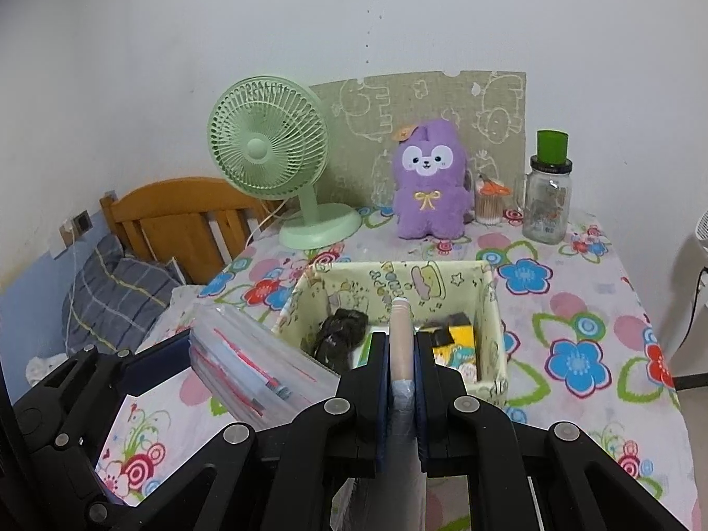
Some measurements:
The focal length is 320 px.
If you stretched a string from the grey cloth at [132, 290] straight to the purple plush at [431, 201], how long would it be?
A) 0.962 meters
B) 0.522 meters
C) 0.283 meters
A) 0.962 meters

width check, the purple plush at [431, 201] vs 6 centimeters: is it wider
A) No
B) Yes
B) Yes

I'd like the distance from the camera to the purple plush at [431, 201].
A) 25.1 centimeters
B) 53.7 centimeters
B) 53.7 centimeters

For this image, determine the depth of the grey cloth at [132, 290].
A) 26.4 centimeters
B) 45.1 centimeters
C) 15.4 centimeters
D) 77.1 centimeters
D) 77.1 centimeters

